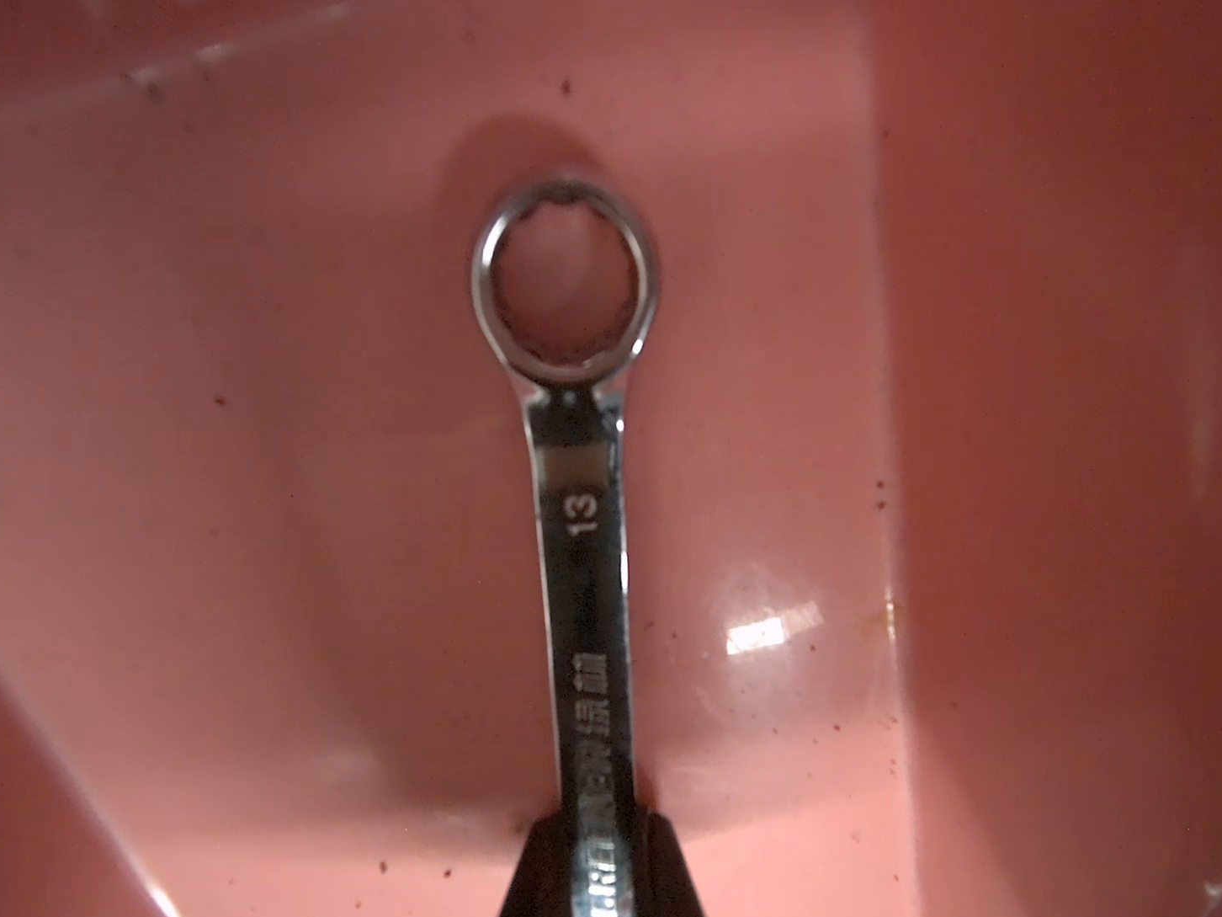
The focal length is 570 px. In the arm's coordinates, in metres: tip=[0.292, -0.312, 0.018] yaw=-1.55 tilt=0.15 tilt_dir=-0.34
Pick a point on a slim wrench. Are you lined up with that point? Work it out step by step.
Slim wrench: at (573, 397)
Where the gripper would land: (602, 843)
Offset right in the picture ≈ -0.004 m
Offset up in the picture ≈ 0.070 m
Picture right, in the arm's axes = (cos(yaw), sin(yaw)) = (cos(-1.55), sin(-1.55)) = (0.021, -1.000)
Picture up, in the arm's axes = (-sin(yaw), cos(yaw)) = (1.000, 0.021)
Move = offset right × picture right + offset up × picture up = -0.004 × (0.021, -1.000) + 0.070 × (1.000, 0.021) = (0.070, 0.005) m
New position = tip + move = (0.292, -0.312) + (0.070, 0.005) = (0.362, -0.307) m
Distance to move = √(0.070² + 0.005²) = 0.070 m
Lined up (within 0.02 m)? 0.070 ≥ 0.02, so no
